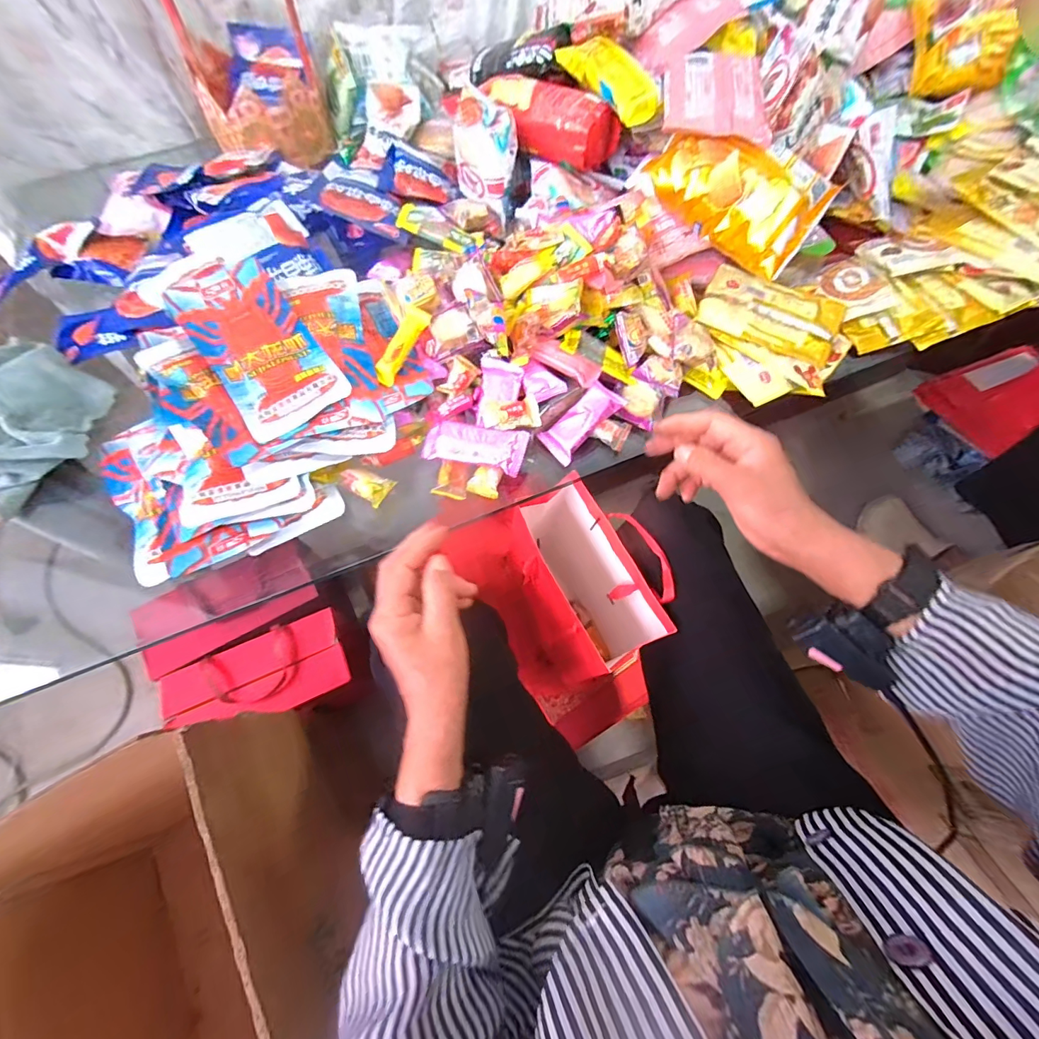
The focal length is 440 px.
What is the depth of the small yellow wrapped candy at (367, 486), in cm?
43.9
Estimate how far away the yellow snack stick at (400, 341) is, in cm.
44.3
